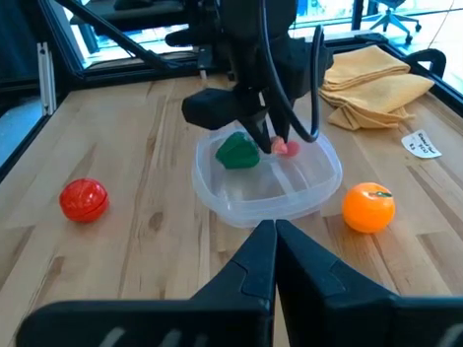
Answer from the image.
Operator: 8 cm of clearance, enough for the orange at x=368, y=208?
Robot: yes
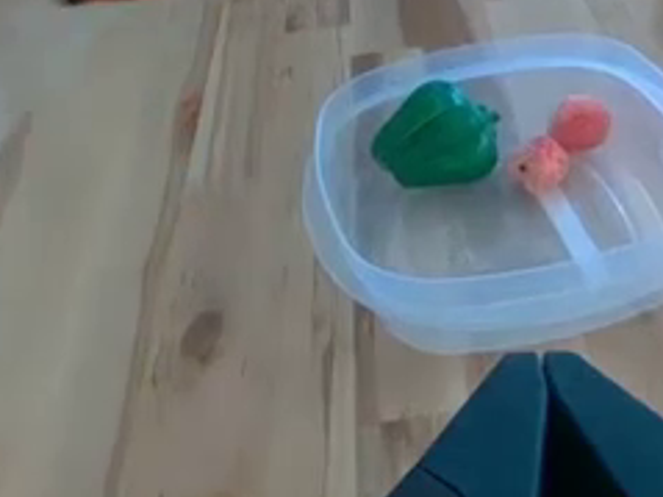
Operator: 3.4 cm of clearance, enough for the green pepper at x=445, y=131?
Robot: no
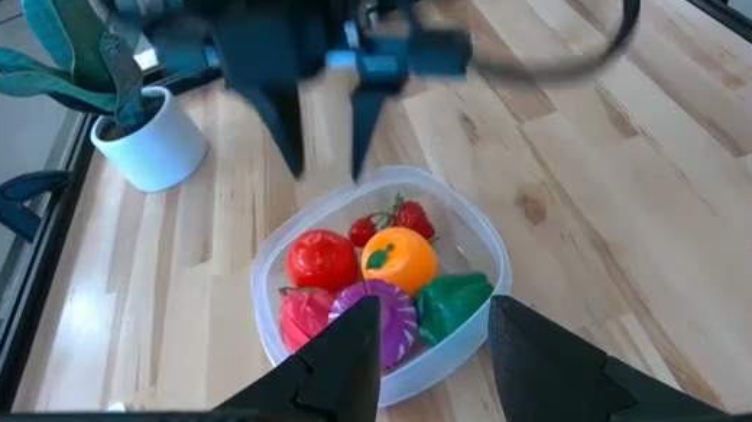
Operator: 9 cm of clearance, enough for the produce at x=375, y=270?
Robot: yes
